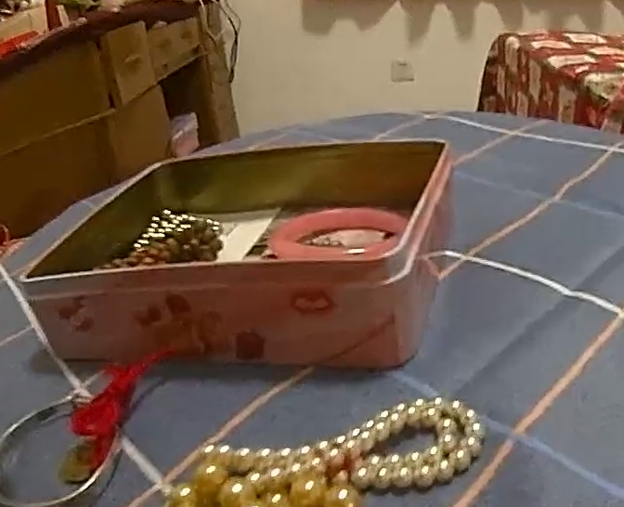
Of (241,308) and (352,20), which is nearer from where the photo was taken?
(241,308)

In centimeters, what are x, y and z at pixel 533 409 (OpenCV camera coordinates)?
(7.6, 5.3, 18.1)

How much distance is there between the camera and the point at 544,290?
0.247 meters

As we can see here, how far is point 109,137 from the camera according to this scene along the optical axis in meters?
1.165

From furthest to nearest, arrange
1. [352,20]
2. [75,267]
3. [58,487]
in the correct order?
[352,20] > [75,267] > [58,487]

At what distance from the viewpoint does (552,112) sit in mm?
914

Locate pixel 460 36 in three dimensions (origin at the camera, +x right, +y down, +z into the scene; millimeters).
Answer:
(529, -898, 2134)

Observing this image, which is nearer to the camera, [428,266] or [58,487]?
[58,487]

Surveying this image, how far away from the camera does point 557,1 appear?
2009 mm

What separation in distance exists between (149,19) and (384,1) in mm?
1045

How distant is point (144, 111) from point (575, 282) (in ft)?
4.089

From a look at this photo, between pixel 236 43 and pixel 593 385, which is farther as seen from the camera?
pixel 236 43

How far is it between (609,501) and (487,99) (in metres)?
1.439

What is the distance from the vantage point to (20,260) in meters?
0.404

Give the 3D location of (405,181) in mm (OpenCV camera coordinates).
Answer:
(54, -44, 339)

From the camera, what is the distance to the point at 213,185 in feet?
1.260

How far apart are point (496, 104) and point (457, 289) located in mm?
1242

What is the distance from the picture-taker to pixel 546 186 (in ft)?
1.145

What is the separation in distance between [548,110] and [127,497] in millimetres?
955

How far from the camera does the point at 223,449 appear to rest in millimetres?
171

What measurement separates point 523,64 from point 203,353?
1.048m

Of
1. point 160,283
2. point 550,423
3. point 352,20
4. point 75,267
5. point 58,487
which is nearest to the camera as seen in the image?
point 550,423

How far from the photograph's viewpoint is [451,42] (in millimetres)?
2149
